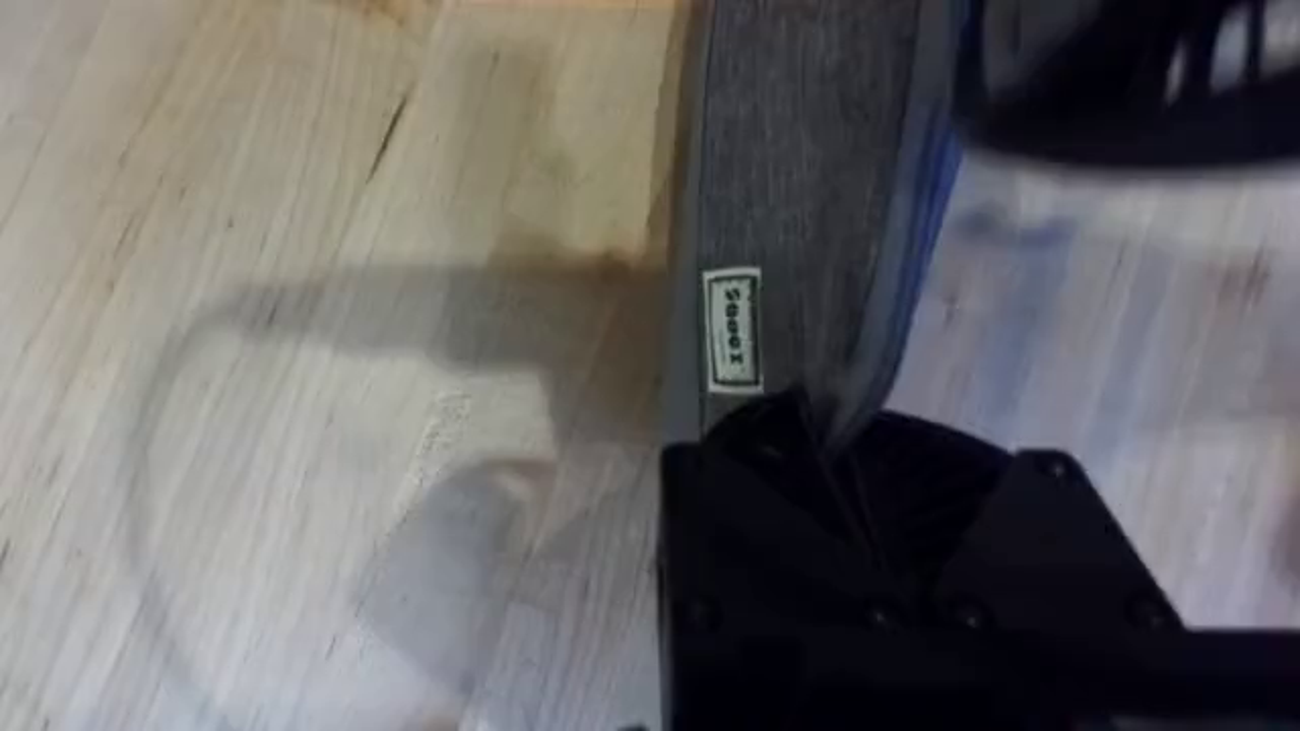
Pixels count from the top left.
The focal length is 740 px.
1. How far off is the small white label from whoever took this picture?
20.6 cm
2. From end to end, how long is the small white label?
3.6 cm
